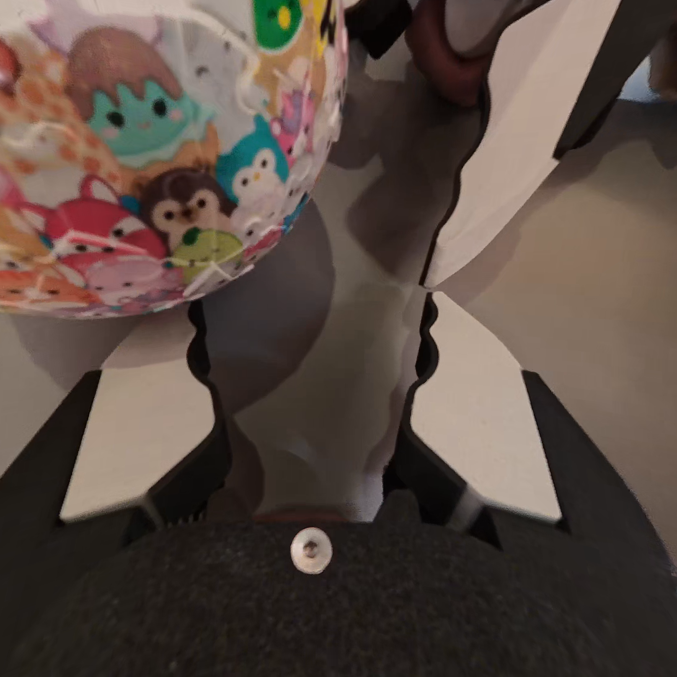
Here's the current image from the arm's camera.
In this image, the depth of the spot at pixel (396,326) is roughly 16 centimeters.
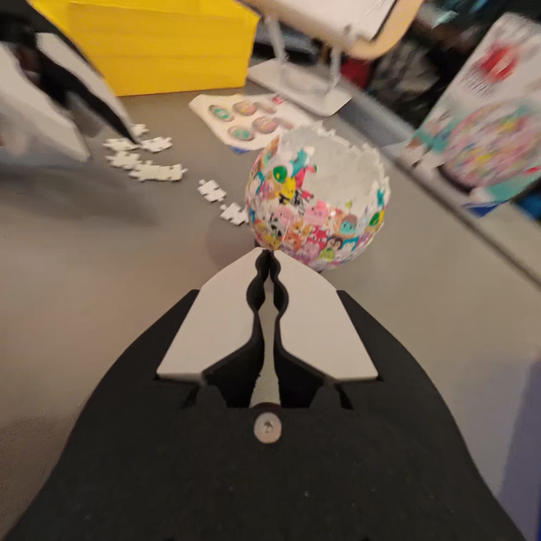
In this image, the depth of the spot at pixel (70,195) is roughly 24 centimeters.
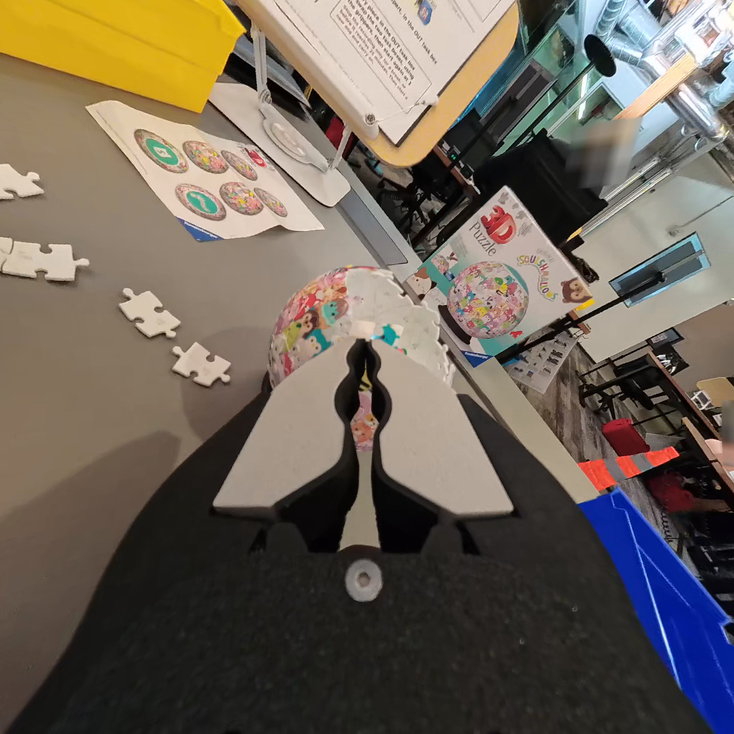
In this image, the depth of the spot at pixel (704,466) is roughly 194 centimeters.
